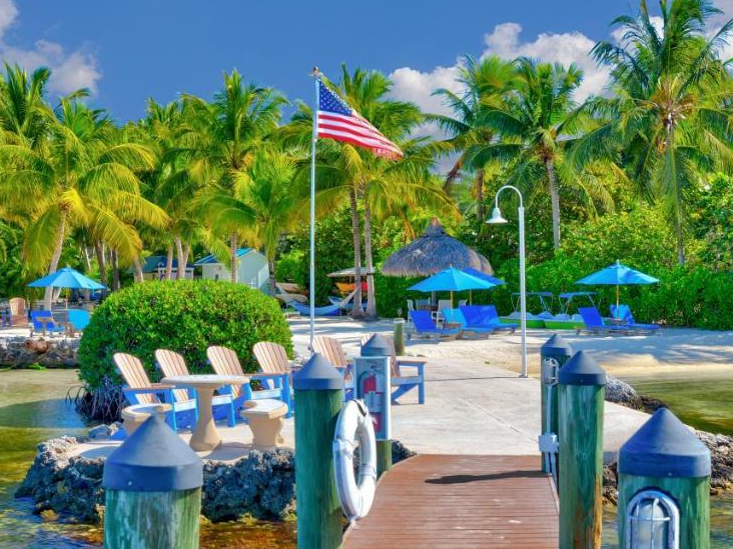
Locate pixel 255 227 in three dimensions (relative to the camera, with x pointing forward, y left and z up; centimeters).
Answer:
(3281, 374, 159)

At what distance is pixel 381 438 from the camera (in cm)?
755

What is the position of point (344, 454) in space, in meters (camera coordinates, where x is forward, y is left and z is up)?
(4.99, 0.11, -0.92)

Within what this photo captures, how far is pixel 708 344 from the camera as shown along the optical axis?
75.5 ft

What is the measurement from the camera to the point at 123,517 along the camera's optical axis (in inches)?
112

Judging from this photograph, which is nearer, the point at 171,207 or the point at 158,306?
the point at 158,306

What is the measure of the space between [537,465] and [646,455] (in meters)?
4.71

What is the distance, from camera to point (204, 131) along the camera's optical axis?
36753mm

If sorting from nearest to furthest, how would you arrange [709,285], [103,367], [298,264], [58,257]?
[103,367], [709,285], [58,257], [298,264]

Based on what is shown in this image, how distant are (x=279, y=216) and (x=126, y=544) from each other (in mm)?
29523

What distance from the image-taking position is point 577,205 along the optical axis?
118ft

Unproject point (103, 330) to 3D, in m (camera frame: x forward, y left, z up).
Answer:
(12.98, 3.53, -0.75)

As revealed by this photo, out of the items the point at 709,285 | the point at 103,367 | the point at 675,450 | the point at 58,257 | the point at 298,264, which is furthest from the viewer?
the point at 298,264

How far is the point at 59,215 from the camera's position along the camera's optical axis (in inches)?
1160

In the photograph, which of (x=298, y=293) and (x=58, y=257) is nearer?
(x=58, y=257)

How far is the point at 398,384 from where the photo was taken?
12.1m

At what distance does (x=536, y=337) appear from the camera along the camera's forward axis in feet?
83.0

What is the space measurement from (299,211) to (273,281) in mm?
7078

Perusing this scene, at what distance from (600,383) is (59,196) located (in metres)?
26.0

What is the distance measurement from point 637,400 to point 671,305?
14100mm

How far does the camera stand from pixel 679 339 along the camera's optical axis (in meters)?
23.7

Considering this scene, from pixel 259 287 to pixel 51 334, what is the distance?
28063 mm

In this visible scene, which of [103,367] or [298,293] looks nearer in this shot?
[103,367]
